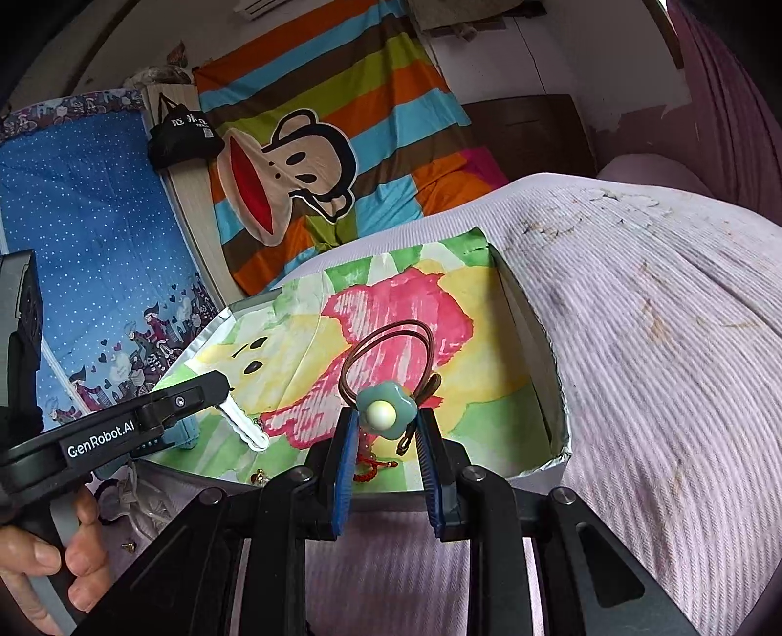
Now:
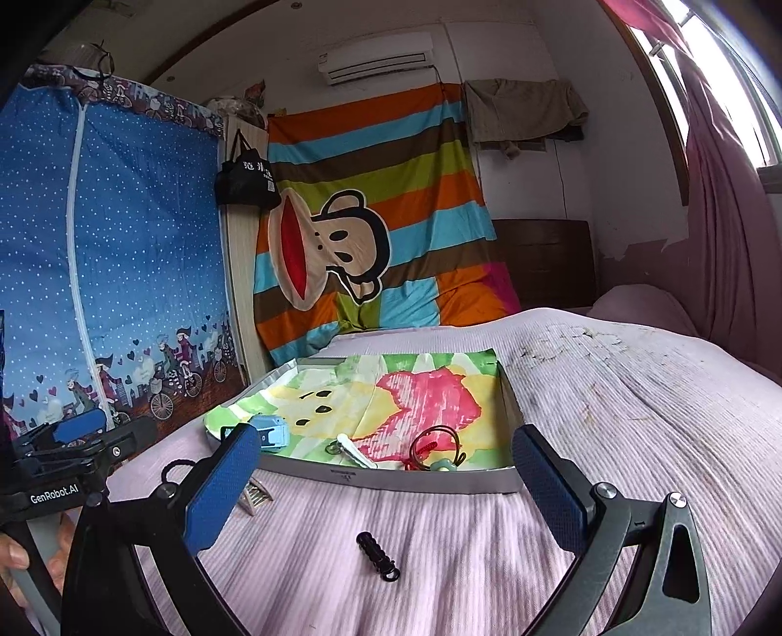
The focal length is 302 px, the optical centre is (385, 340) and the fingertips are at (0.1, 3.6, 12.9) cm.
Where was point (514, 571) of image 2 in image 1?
out of view
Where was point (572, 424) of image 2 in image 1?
[632, 338]
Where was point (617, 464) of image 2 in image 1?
[728, 425]
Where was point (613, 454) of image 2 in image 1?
[719, 404]
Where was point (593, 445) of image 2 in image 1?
[680, 384]
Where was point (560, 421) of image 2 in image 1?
[610, 333]
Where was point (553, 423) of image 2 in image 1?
[600, 337]
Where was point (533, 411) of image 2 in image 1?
[559, 316]
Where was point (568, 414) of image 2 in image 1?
[620, 318]
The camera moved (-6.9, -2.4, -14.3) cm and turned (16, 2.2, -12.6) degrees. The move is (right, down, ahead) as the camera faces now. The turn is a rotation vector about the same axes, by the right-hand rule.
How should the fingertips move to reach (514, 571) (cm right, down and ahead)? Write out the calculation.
Match in image 1: out of view, so can't triangulate
Depth by eye ≈ 14.7 cm
Right of the camera ≈ 8.8 cm
Down from the camera ≈ 15.8 cm
Offset = (right, down, depth) − fingertips = (8.8, 15.8, 14.7) − (0.1, 3.6, 12.9) = (8.7, 12.2, 1.8) cm
Between the fingers? no
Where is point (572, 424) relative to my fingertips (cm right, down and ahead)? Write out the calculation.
Match in image 1: (632, 338)
Lens distortion: too large to triangulate
Depth by eye ≈ 27.4 cm
Right of the camera ≈ 20.3 cm
Down from the camera ≈ 9.2 cm
Offset = (right, down, depth) − fingertips = (20.3, 9.2, 27.4) − (0.1, 3.6, 12.9) = (20.2, 5.6, 14.5) cm
Between the fingers? no
